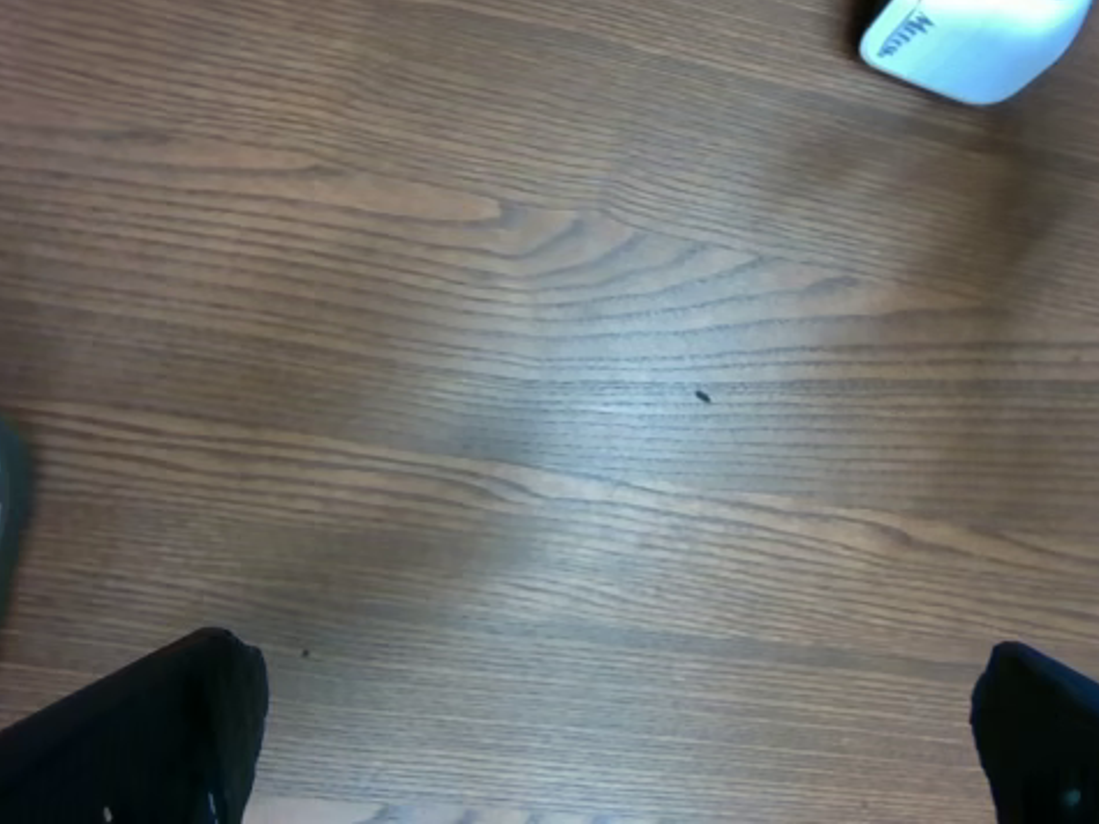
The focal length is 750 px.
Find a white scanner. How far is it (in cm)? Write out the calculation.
Location: (968, 45)
Edges: (861, 47), (1067, 47)
Span in pixels = 1067 - 861 = 206 px
True span: about 9.4 cm
Distance from the camera = focal length * true span / span in pixels = 750 * 9.4 / 206 = 34.2 cm
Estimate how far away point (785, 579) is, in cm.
38.1
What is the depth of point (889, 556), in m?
0.393
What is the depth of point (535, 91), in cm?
35.9
